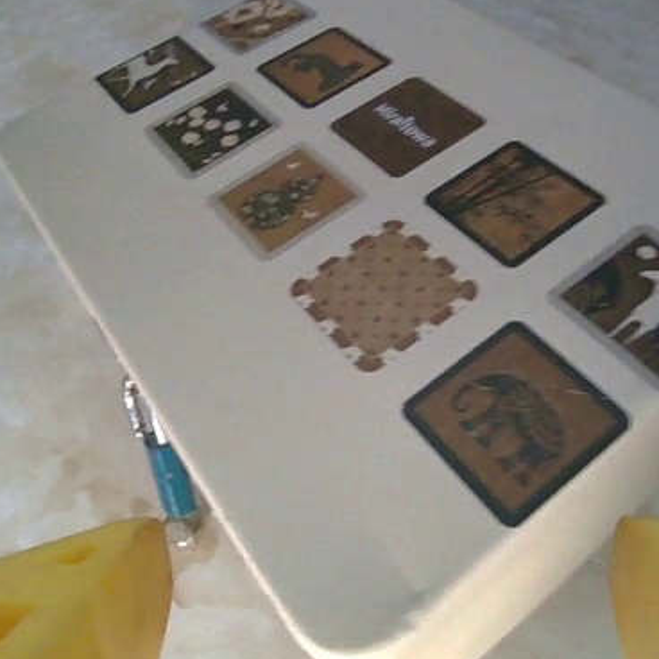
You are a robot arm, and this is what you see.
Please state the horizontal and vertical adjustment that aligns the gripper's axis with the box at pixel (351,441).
left: 0.9 centimetres; down: 3.2 centimetres
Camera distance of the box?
16.6 centimetres
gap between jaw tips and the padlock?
16.5 centimetres
